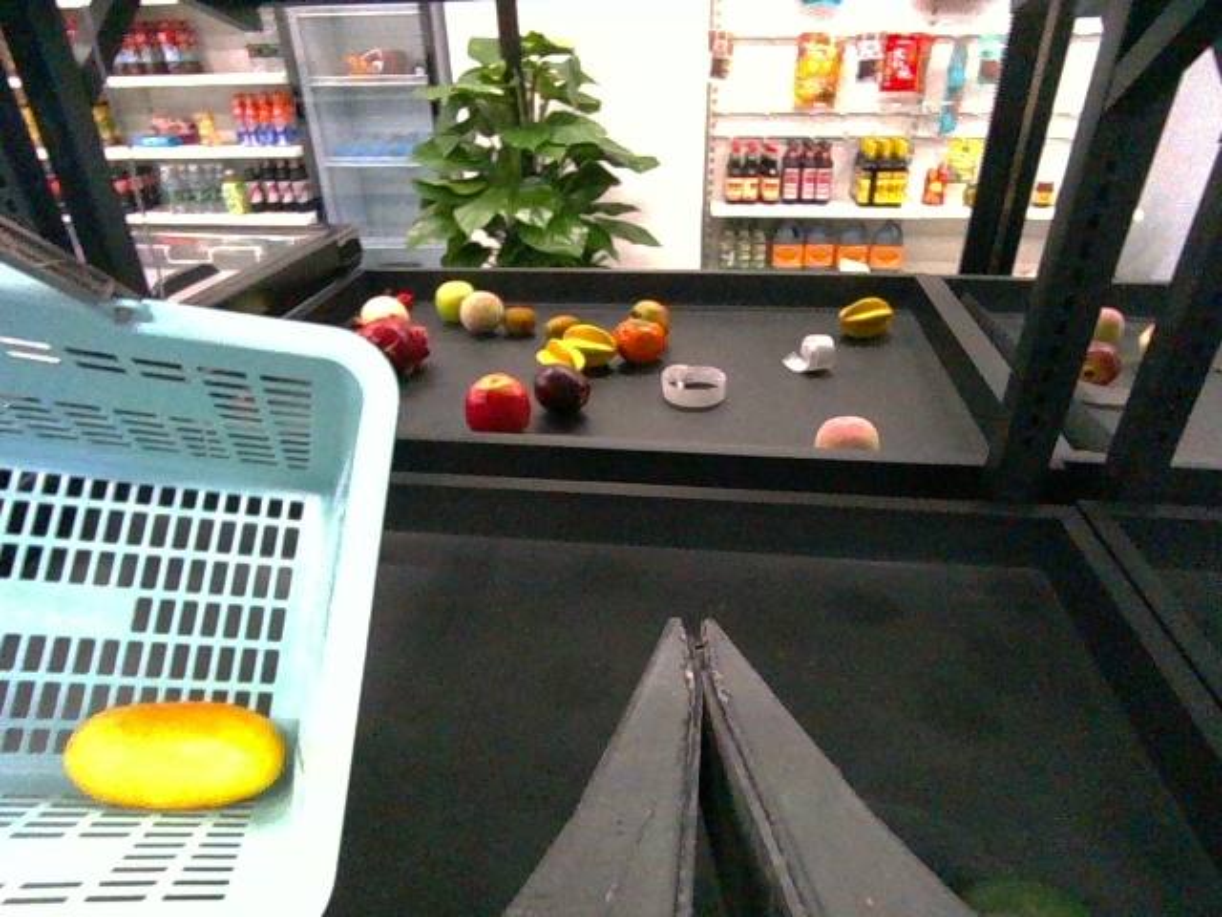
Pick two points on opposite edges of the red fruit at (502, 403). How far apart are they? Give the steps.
Actual size ≈ 8.9 cm
Edges: (466, 403), (529, 403)
Size in pixels = 529 − 466 = 63 px
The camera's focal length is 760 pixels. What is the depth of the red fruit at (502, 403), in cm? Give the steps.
Distance = focal length × actual size / size in pixels = 760 × 8.9 / 63 = 107.4 cm
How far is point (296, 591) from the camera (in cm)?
51.8
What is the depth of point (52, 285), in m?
0.312
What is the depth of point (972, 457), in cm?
88.4
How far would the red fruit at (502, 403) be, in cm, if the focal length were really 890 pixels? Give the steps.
Distance = focal length × actual size / size in pixels = 890 × 8.9 / 63 = 125.7 cm
